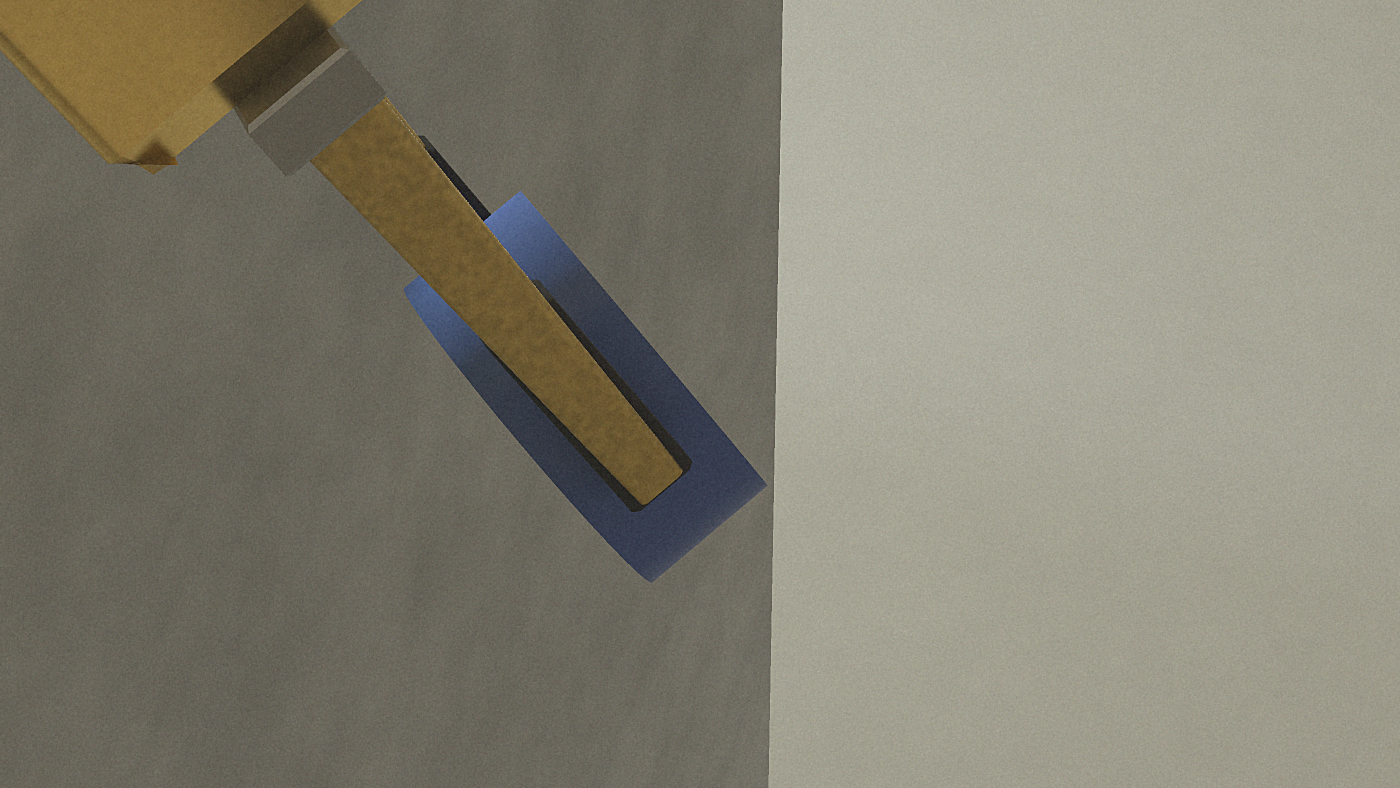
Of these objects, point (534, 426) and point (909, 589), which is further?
point (909, 589)

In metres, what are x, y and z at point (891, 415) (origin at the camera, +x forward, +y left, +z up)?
(1.725, -0.142, -0.016)

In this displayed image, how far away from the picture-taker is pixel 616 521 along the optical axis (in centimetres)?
27.5

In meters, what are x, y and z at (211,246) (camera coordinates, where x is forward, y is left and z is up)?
(0.523, 0.110, 0.033)

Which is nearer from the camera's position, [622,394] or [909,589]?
[622,394]

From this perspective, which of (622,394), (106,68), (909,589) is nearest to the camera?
(106,68)

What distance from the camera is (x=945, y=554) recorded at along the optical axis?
63.65 inches

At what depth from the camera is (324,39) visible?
0.667ft

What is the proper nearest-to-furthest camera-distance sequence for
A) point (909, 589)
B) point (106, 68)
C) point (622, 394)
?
point (106, 68)
point (622, 394)
point (909, 589)

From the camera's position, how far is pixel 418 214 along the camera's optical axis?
23.4cm

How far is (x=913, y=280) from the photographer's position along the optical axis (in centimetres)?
184.4

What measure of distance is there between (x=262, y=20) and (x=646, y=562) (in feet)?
0.341

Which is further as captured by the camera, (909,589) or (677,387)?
(909,589)

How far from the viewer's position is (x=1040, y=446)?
169.8cm

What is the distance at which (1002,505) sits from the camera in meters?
1.653

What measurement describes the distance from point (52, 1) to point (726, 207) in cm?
68.3

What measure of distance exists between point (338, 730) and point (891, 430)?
108.6 centimetres

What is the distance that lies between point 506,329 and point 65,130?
0.793 feet

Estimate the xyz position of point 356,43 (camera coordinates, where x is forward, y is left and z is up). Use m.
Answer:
(0.563, 0.083, 0.085)

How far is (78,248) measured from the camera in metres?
0.473

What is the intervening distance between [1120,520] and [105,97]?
4.887 ft

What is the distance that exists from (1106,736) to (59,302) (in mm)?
1120

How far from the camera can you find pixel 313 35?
20.4 centimetres
